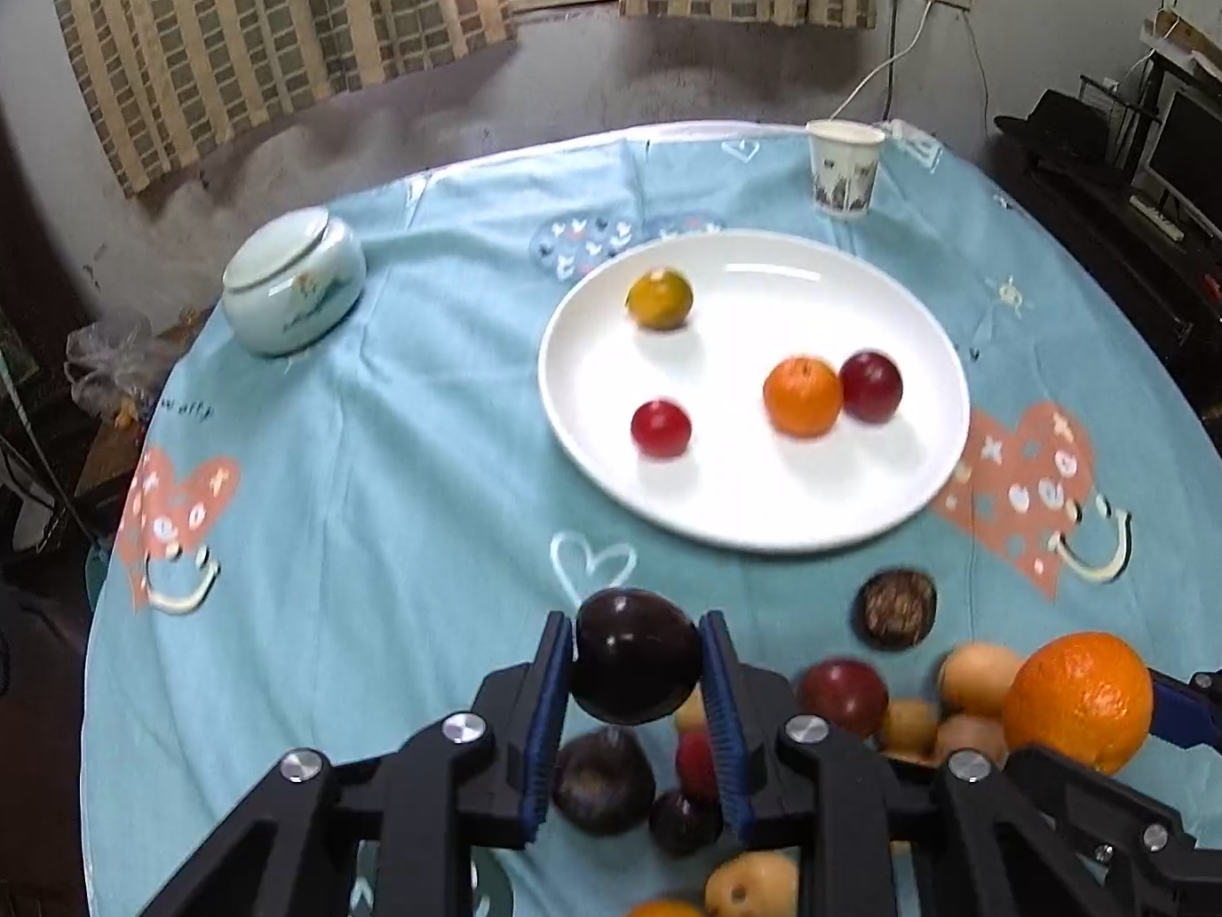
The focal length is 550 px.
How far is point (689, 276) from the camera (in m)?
0.36
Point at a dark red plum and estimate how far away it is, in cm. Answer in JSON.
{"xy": [870, 386], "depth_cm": 27.7}
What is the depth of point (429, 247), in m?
0.44
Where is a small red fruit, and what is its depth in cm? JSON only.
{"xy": [662, 427], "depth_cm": 27.5}
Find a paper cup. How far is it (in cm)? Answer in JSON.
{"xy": [844, 165], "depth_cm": 38.5}
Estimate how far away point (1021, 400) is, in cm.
30.0
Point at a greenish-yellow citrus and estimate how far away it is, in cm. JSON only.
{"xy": [660, 299], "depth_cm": 32.7}
